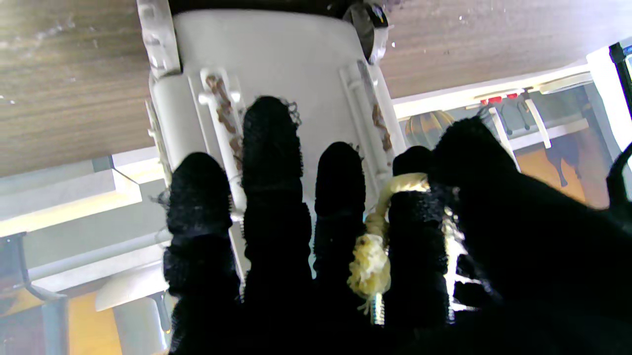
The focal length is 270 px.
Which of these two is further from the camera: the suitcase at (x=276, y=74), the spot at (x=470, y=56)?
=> The spot at (x=470, y=56) is the more distant one.
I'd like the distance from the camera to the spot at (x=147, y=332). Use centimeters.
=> 42.6 centimeters.
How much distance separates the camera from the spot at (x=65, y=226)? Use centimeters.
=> The spot at (x=65, y=226) sits about 43.4 centimeters away.
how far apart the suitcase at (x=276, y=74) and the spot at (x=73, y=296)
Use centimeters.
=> Around 49.0 centimeters.
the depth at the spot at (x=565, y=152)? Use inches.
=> 23.8 inches.
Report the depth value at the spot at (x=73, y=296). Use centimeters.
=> Around 41.9 centimeters.
